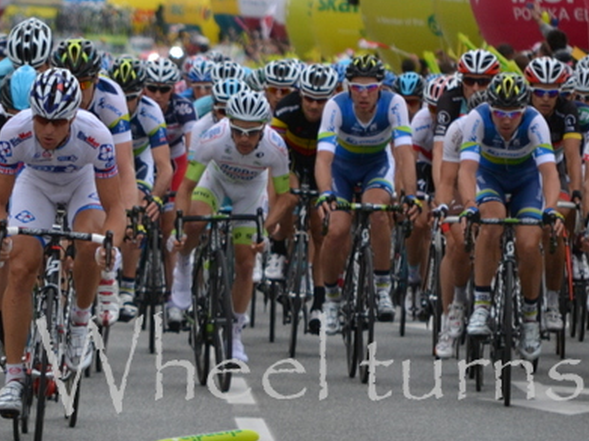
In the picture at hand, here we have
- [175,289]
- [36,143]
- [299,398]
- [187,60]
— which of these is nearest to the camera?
[36,143]

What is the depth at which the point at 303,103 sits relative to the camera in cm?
1434

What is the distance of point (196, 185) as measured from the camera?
1279 centimetres

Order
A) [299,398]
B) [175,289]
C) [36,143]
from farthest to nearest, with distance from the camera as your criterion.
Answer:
[175,289] > [299,398] > [36,143]

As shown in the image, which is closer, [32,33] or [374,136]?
[32,33]

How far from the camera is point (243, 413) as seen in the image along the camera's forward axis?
35.4 feet

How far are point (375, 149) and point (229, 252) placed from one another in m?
2.26

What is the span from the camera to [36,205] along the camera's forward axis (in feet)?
31.8

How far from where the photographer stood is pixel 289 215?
14.6 metres

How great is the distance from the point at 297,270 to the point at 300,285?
0.52 ft

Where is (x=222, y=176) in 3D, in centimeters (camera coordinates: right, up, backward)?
(-49, 29, -1292)

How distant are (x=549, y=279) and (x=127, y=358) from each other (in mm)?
3194

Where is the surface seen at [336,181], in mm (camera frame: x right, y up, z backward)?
(309, 287, -14165)

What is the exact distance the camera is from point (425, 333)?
15.5 metres

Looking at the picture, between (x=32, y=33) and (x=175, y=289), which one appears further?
(x=175, y=289)

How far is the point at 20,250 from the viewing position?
30.8 feet

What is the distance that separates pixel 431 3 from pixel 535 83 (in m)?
18.1

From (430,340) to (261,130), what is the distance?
10.3ft

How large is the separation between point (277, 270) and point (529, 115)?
289cm

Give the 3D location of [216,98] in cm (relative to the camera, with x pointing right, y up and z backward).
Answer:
(-60, 94, -1486)

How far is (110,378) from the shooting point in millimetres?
11342

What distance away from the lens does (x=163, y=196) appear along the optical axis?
1395 centimetres

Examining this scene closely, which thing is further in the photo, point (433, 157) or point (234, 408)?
point (433, 157)
